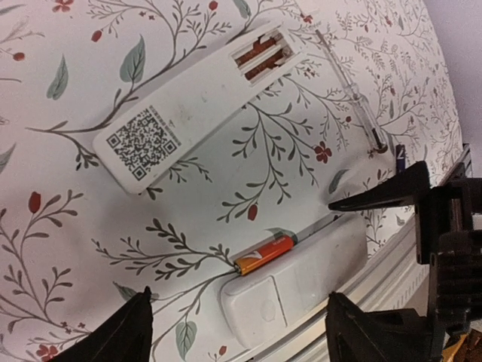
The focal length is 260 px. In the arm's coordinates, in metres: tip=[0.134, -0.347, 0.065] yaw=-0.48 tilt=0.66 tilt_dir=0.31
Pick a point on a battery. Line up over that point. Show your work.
Battery: at (273, 249)
Where the gripper would land: (191, 264)
Gap right in the picture ~ 0.053 m
Gap up in the picture ~ 0.004 m
Picture right, in the arm's axes = (cos(yaw), sin(yaw)) = (cos(-0.48), sin(-0.48)) = (0.887, -0.462)
Picture up, in the arm's axes = (-sin(yaw), cos(yaw)) = (0.462, 0.887)
Move = gap right * picture right + gap up * picture up = 0.053 * (0.887, -0.462) + 0.004 * (0.462, 0.887) = (0.049, -0.021) m
Goal = tip + move = (0.134, -0.347) + (0.049, -0.021) = (0.183, -0.368) m
Length of the move = sqrt(0.049**2 + (-0.021)**2) = 0.053 m
Lined up before the move (within 0.02 m)? 0.053 >= 0.02, so no
